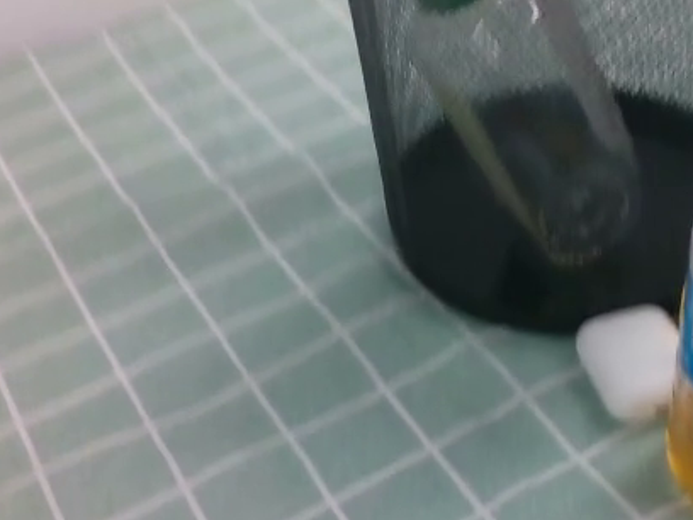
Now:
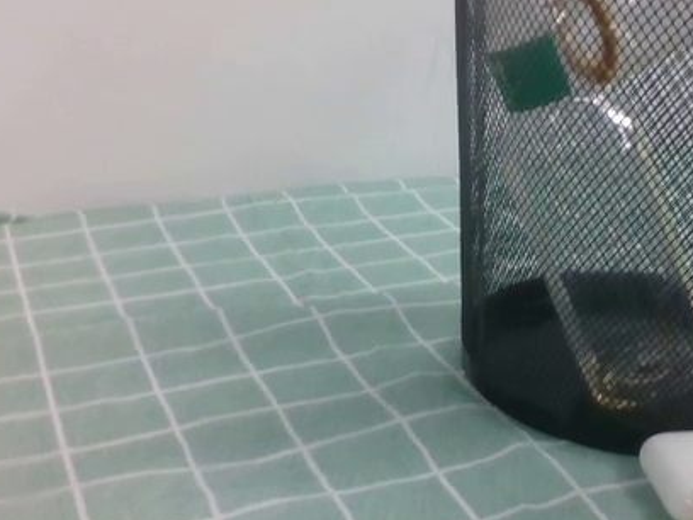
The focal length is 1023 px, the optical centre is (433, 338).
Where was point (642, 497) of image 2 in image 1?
[582, 390]
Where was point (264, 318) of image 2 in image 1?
[181, 206]
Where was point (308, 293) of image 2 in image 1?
[220, 159]
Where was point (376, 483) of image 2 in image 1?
[327, 415]
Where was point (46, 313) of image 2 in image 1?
out of view
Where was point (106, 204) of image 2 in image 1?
out of view
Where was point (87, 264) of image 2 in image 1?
out of view
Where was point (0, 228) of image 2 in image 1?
out of view
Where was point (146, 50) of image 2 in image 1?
out of view
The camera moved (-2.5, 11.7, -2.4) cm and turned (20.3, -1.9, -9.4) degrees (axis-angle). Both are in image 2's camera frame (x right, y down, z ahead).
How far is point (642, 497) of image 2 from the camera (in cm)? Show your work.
Match in image 1: (582, 390)
Lens distortion: small
Without the rotation = (582, 390) rotated by (-20.3, 1.9, 9.4) degrees = (589, 807)
Shift in y = 807 - 497 = 310 px
Pixels from centre = 807 - 338 = 469 px
Depth = (focal length * move down - pixels from centre * move ahead) / shift = (1023 * 11.7 - 469 * (-2.4)) / 310 = (11969.1 - (-1125.6)) / 310 = 13094.7 / 310 = 42.2 cm
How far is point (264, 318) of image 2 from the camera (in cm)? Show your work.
Match in image 1: (181, 206)
Lens distortion: small
Without the rotation = (181, 206) rotated by (-20.3, 1.9, 9.4) degrees = (209, 534)
Shift in y = 534 - 318 = 216 px
Pixels from centre = 534 - 338 = 196 px
Depth = (focal length * move down - pixels from centre * move ahead) / shift = (1023 * 11.7 - 196 * (-2.4)) / 216 = (11969.1 - (-470.4)) / 216 = 12439.5 / 216 = 57.6 cm
